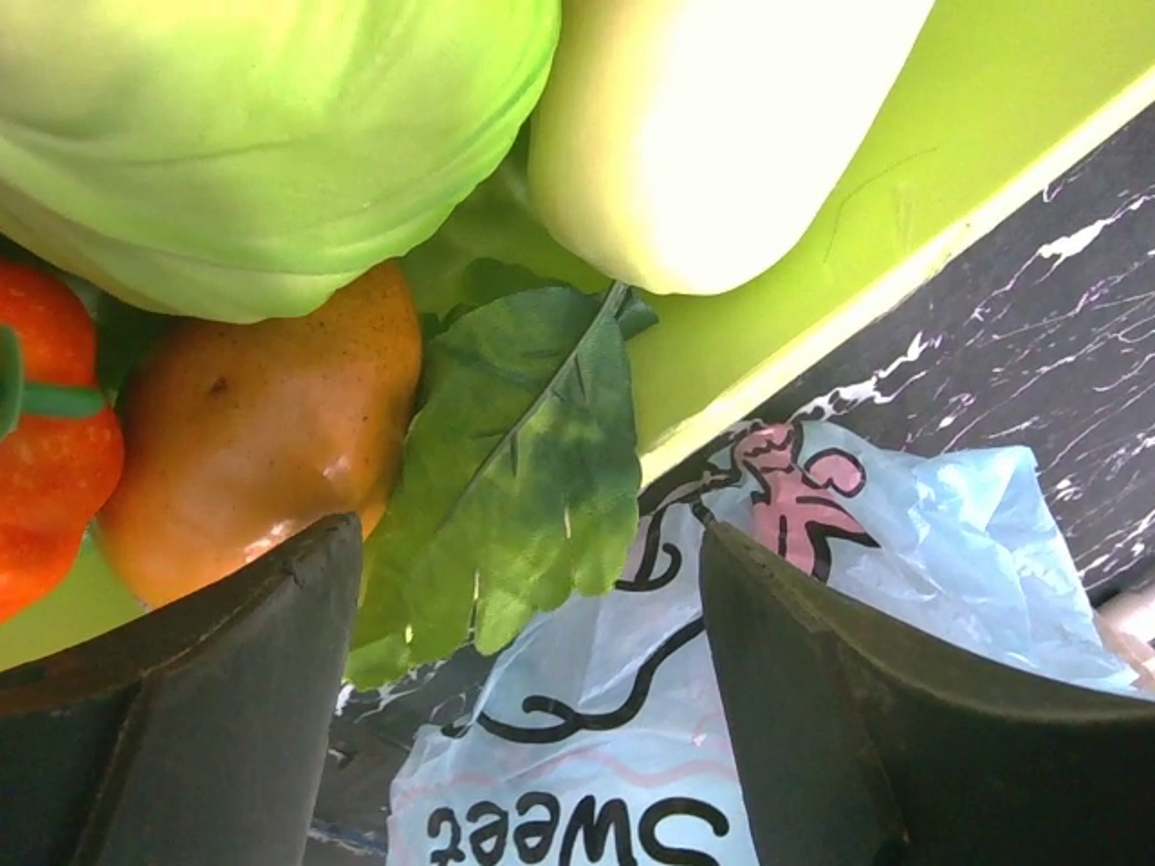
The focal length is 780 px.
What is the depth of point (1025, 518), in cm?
28.1
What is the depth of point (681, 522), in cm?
27.2
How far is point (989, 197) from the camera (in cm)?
15.1
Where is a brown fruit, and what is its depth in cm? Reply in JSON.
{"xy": [257, 453], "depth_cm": 14.6}
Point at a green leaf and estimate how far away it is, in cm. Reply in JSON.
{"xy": [527, 469], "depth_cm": 16.0}
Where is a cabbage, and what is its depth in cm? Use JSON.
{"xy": [203, 127], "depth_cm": 8.9}
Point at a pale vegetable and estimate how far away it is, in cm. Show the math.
Pixel: (708, 127)
Edges: (529, 147), (858, 147)
Size in the image = 858 − 529 = 329 px
Real size ≈ 6.1 cm
Depth = focal length × real size ÷ size in the image = 780 × 6.1 ÷ 329 = 14.5 cm
